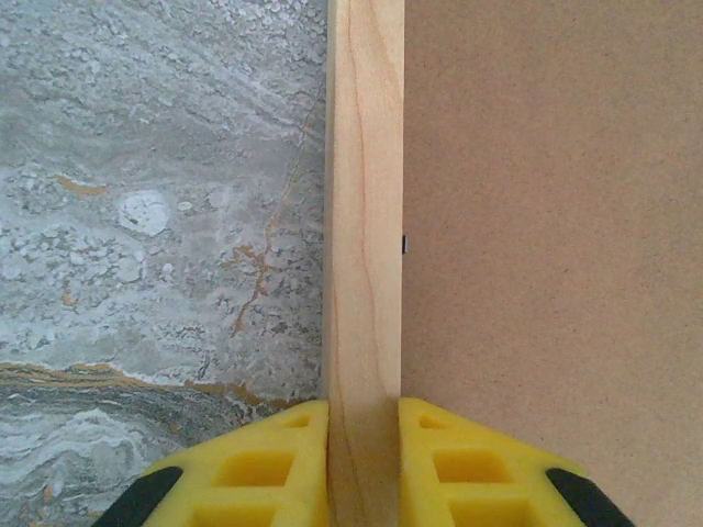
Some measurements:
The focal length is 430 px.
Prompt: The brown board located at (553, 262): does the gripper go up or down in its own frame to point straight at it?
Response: up

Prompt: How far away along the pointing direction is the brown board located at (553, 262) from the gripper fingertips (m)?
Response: approximately 0.033 meters

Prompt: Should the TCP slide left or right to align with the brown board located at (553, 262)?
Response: right

